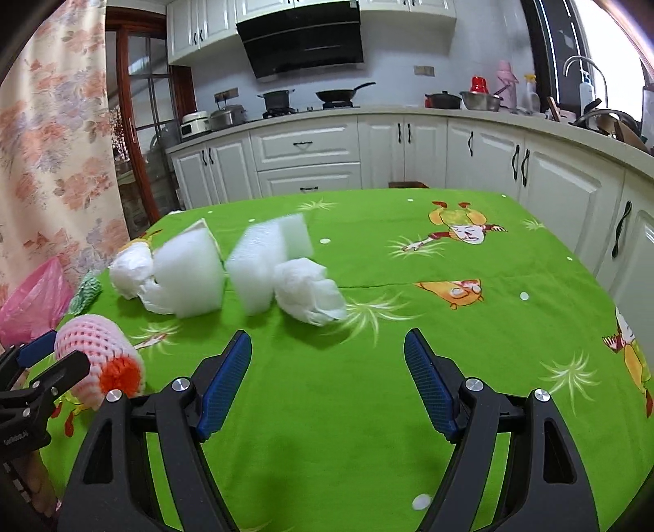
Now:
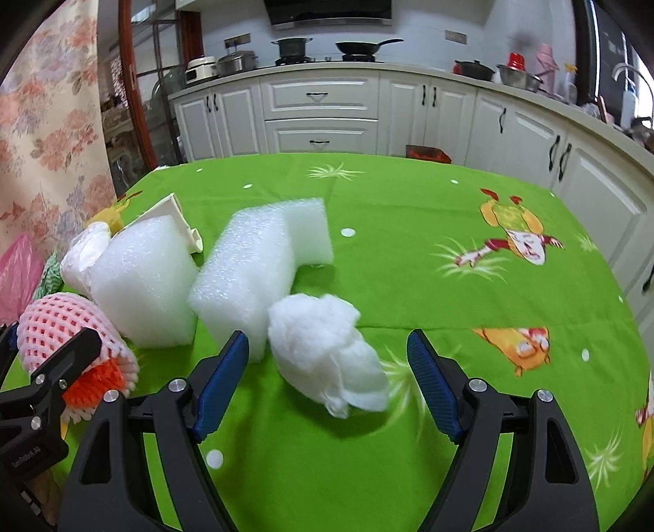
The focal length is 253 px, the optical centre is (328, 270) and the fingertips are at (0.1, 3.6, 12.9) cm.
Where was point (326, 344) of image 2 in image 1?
[303, 275]
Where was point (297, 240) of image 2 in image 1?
[289, 240]
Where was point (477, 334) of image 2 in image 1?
[415, 285]
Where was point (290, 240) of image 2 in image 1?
[284, 239]
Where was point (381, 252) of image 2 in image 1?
[348, 249]
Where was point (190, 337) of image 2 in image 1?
[220, 303]
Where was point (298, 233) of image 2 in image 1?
[289, 236]
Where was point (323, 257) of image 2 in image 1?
[307, 252]
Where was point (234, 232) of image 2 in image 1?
[247, 236]
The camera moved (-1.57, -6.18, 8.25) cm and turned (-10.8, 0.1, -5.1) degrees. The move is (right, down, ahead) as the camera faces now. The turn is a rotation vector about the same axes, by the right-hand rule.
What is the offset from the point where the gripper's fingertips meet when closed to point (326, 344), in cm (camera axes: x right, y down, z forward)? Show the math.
In image 1: (303, 275)
Lens distortion: small
With the camera's turn undone = (303, 275) rotated by (10.8, -0.1, 5.1) degrees = (304, 225)
Parallax in y = 225 - 344 = -119 px
Pixels from centre = 225 - 270 = -45 px
Depth = (focal length · move down - pixels from centre · move ahead) / parallax = (253 · (-6.18) - (-45) · 8.25) / (-119) = (-1563.54 - (-371.25)) / (-119) = -1192.29 / (-119) = 10.0 cm
Right of the camera = (x - centre x) · depth / focal length = (326 - 328) · 10.0 / 253 = -0.1 cm
Down from the camera = (y - centre y) · depth / focal length = (344 - 270) · 10.0 / 253 = 2.9 cm
Offset = (right, down, depth) - fingertips = (-0.1, 2.9, 10.0) - (0.1, 3.6, 12.9) = (-0.2, -0.7, -2.9) cm
Is that point where the fingertips would close? maybe
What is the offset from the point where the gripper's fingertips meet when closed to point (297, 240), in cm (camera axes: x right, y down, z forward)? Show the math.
In image 1: (289, 240)
Lens distortion: small
With the camera's turn undone = (289, 240) rotated by (10.8, -0.1, 5.1) degrees = (292, 186)
Parallax in y = 186 - 240 = -54 px
Pixels from centre = 186 - 270 = -84 px
Depth = (focal length · move down - pixels from centre · move ahead) / parallax = (253 · (-6.18) - (-84) · 8.25) / (-54) = (-1563.54 - (-693)) / (-54) = -870.54 / (-54) = 16.1 cm
Right of the camera = (x - centre x) · depth / focal length = (297 - 328) · 16.1 / 253 = -2.0 cm
Down from the camera = (y - centre y) · depth / focal length = (240 - 270) · 16.1 / 253 = -1.9 cm
Offset = (right, down, depth) - fingertips = (-2.0, -1.9, 16.1) - (0.1, 3.6, 12.9) = (-2.1, -5.5, 3.2) cm
Is that point where the fingertips would close? no
